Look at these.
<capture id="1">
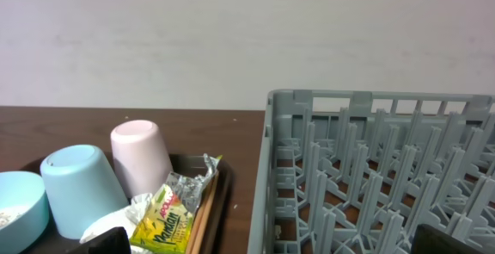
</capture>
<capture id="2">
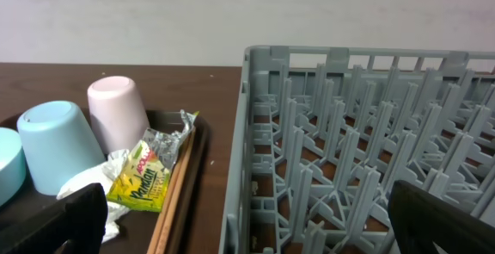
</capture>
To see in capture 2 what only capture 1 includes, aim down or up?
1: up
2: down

1

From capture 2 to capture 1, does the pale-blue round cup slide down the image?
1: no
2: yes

2

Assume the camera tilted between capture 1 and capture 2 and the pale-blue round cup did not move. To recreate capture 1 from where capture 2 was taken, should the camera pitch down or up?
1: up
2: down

1

